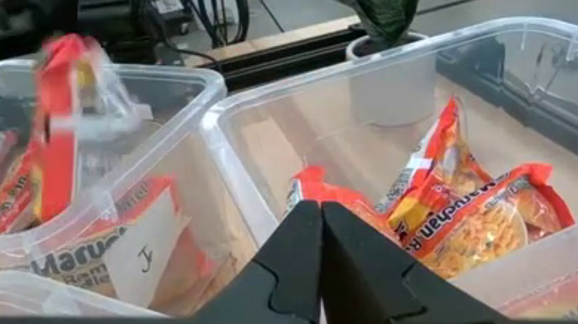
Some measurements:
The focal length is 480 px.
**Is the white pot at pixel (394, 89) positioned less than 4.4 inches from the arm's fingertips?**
No.

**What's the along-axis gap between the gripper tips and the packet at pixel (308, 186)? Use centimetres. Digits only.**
17.0

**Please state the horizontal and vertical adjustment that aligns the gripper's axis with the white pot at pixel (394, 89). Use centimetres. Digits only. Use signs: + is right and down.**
[7.9, 3.4]

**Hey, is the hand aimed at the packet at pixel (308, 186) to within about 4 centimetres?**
No.

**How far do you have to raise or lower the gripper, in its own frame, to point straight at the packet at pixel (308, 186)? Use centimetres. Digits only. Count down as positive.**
7.4

